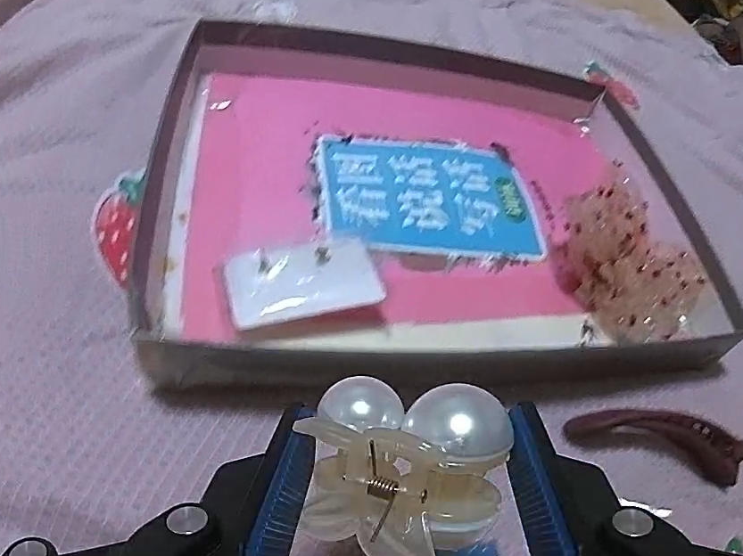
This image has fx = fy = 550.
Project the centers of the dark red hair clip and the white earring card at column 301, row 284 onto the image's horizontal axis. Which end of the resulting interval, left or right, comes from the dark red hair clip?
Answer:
right
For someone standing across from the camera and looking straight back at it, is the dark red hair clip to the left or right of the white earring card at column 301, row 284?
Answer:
left
